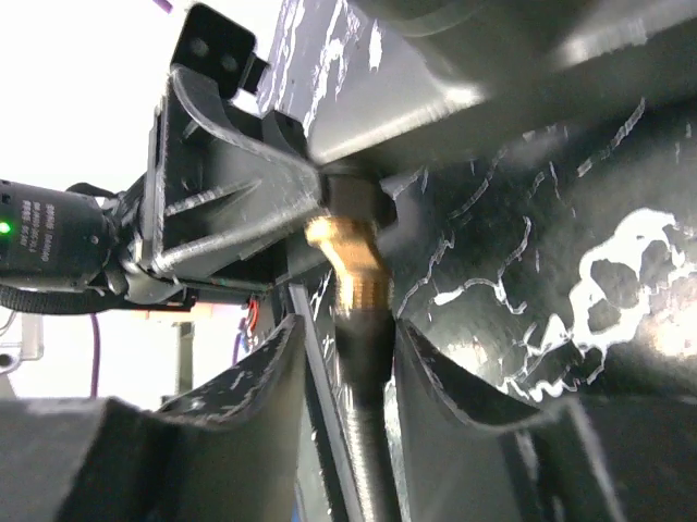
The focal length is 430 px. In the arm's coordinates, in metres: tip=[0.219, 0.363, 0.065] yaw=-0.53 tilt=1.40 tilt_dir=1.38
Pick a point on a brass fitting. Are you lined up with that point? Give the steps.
Brass fitting: pixel (346, 241)
Going straight down, the gripper lands at: (467, 331)
Offset right in the image ≈ 0.012 m (measured parallel to the ground, though from here the point appears left of the landing spot)
Offset up in the image ≈ 0.025 m
Image right, in the arm's axes = (cos(yaw), sin(yaw)) = (cos(-0.53), sin(-0.53)) = (0.863, -0.506)
Image up, in the arm's axes = (-sin(yaw), cos(yaw)) = (0.506, 0.863)
Move = offset right × image right + offset up × image up = 0.012 × (0.863, -0.506) + 0.025 × (0.506, 0.863) = (0.023, 0.016) m
Goal = tip + move = (0.219, 0.363) + (0.023, 0.016) = (0.242, 0.379) m
Length of the move = √(0.023² + 0.016²) = 0.028 m
Lined up (within 0.02 m)? 0.028 ≥ 0.02, so no
